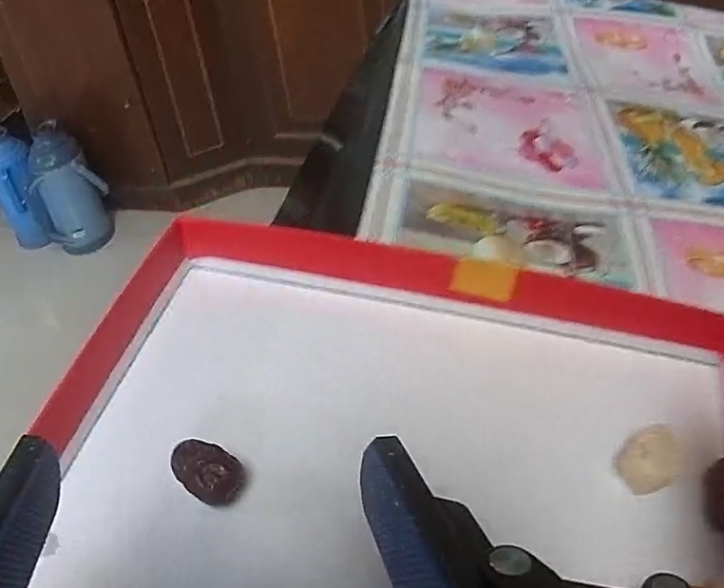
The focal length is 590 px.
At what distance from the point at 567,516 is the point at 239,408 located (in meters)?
0.125

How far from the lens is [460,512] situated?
95 millimetres

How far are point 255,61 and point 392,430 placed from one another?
135.3 centimetres

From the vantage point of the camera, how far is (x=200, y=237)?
0.819 feet

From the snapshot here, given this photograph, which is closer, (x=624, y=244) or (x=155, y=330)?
(x=155, y=330)

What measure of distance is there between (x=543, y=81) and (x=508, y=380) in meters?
0.296

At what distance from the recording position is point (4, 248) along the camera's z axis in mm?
1518

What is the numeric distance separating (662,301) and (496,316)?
73mm

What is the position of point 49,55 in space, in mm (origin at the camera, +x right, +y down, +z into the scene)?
(-761, -620, 1244)

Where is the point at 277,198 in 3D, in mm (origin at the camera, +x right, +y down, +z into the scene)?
(-225, -262, 1576)

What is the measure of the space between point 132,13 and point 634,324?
1.320 meters

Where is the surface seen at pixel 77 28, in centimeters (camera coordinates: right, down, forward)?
(-64.8, -65.0, 117.9)

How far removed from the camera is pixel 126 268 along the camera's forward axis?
142.7 centimetres

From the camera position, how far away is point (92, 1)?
3.695 ft

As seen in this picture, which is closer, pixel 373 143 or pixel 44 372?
pixel 373 143

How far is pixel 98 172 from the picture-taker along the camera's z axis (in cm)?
150.4

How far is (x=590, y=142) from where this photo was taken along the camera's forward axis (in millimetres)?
364

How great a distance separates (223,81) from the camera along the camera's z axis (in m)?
1.409

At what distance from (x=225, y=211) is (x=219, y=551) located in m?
1.444

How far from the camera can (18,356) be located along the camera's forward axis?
122.3cm

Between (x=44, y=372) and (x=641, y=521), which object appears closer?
(x=641, y=521)

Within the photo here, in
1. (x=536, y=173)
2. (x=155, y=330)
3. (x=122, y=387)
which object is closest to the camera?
(x=122, y=387)

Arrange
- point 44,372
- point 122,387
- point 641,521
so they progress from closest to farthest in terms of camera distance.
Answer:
1. point 641,521
2. point 122,387
3. point 44,372
